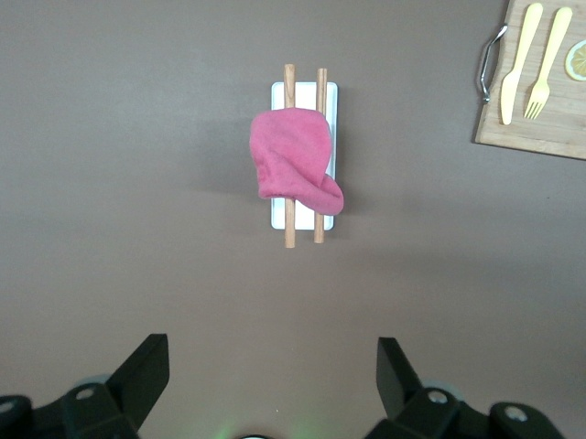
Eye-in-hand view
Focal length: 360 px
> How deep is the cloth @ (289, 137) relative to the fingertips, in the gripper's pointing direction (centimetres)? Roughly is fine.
29 centimetres
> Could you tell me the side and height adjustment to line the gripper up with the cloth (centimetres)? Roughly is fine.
Right 0 centimetres, up 14 centimetres
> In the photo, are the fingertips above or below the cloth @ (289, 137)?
Below
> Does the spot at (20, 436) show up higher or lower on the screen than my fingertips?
Lower
